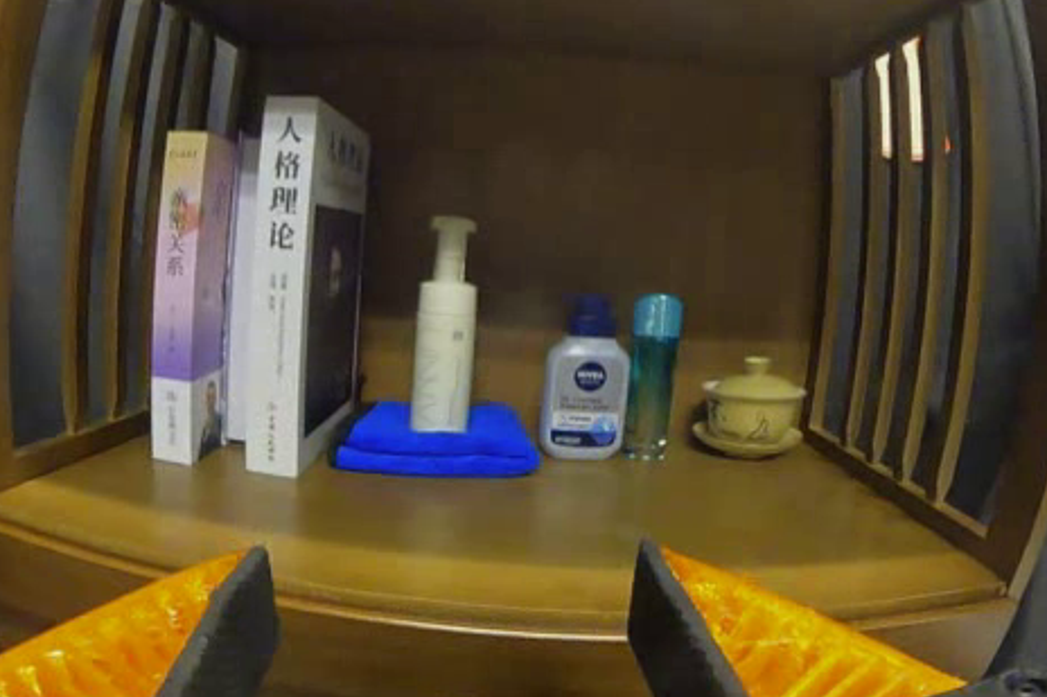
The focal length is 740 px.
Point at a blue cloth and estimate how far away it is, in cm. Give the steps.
Pixel: (488, 450)
Endpoints: (344, 439), (529, 439)
Span in the image = 529 - 344 = 185 px
Physical span ~ 12.3 cm
Distance = focal length * physical span / span in the image = 740 * 12.3 / 185 = 49.2 cm
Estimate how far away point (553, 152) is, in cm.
62.4
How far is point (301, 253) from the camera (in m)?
0.438
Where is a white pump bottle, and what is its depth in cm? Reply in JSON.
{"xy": [447, 298], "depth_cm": 53.1}
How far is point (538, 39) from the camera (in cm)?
57.0
